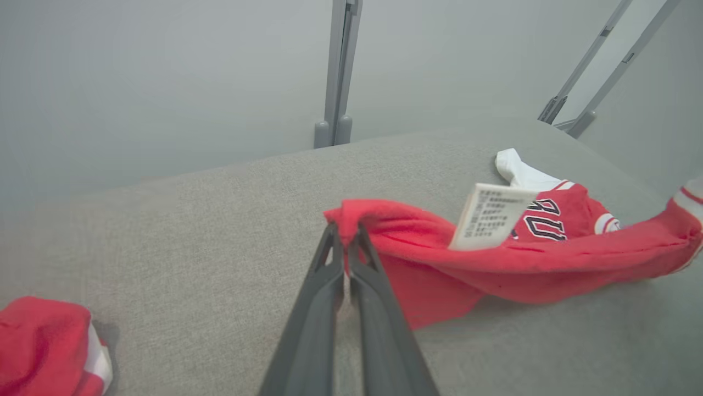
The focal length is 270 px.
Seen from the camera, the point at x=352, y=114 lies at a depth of 76 centimeters.
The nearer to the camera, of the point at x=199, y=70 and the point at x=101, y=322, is the point at x=101, y=322.
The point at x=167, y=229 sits 28 centimeters from the camera.
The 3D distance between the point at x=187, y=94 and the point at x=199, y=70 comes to 5 centimeters.
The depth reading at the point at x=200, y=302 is 23 centimeters.
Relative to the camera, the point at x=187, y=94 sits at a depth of 51 centimeters.
